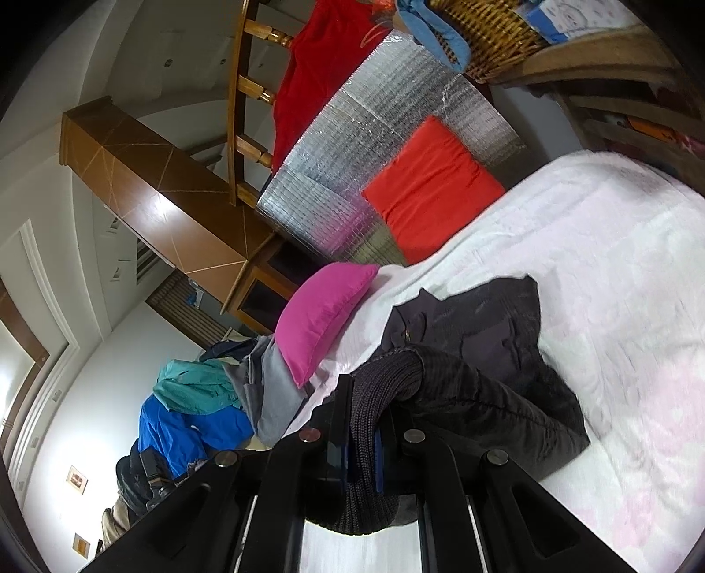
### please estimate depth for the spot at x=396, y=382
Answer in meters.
0.111 m

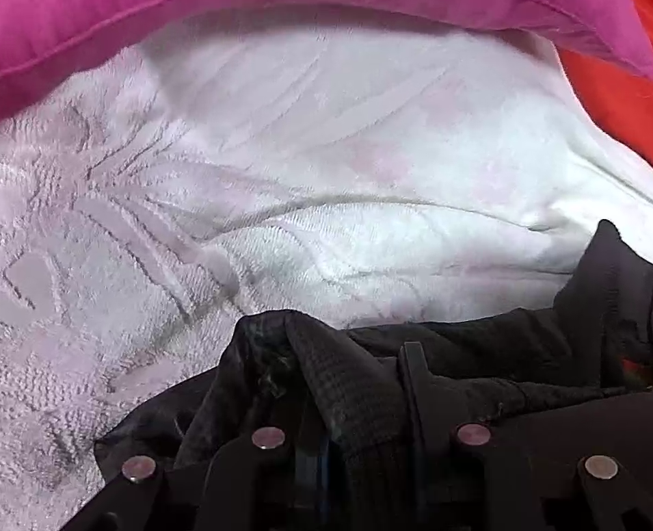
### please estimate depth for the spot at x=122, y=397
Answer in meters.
0.131 m

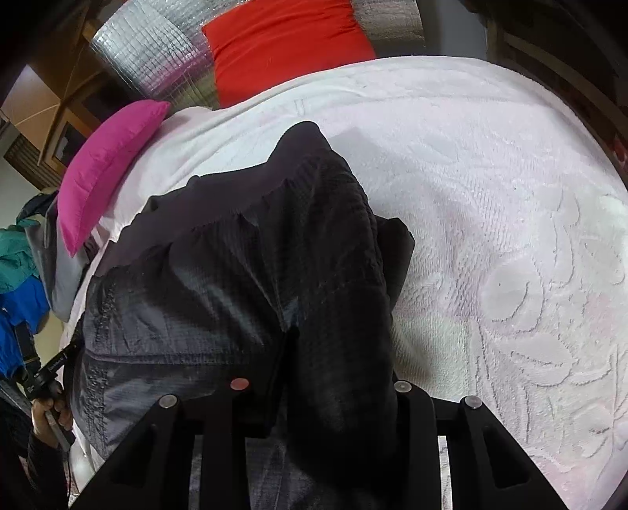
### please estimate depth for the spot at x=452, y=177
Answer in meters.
0.162 m

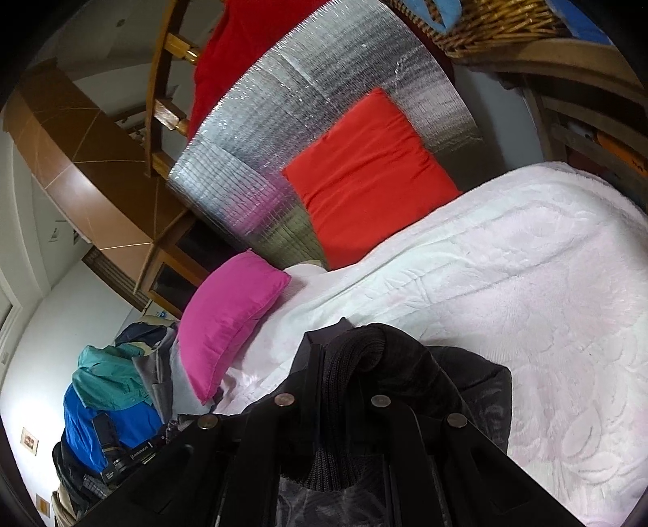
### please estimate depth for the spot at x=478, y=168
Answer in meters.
0.623 m

